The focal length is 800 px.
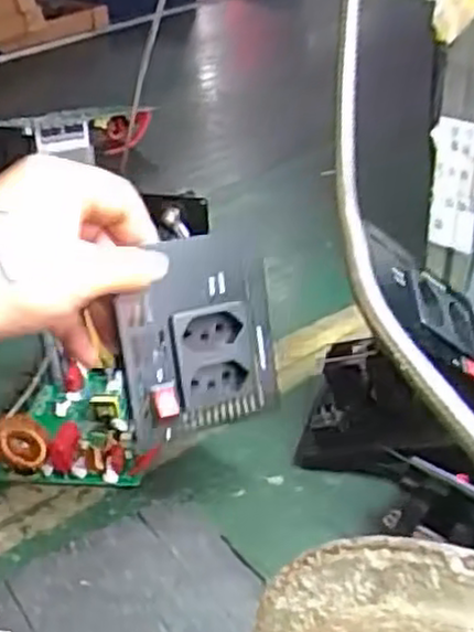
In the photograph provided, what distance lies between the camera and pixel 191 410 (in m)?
0.411

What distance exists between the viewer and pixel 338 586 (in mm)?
209

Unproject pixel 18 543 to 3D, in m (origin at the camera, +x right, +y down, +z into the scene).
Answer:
(-0.124, 0.128, 0.431)

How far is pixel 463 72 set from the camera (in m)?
0.528

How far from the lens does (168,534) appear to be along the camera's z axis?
42.0 cm

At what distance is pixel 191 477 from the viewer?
0.468 meters

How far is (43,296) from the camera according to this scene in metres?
0.322

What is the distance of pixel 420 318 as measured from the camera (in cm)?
42.8

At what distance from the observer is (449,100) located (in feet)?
1.789

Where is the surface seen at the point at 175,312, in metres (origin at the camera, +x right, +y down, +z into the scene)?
(-0.031, -0.001, 0.401)

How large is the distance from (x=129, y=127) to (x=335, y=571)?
821mm

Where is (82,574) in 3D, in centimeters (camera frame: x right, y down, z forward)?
(-8.1, 13.5, 40.1)

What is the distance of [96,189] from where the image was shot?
0.365 metres

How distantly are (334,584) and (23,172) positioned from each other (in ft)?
0.710
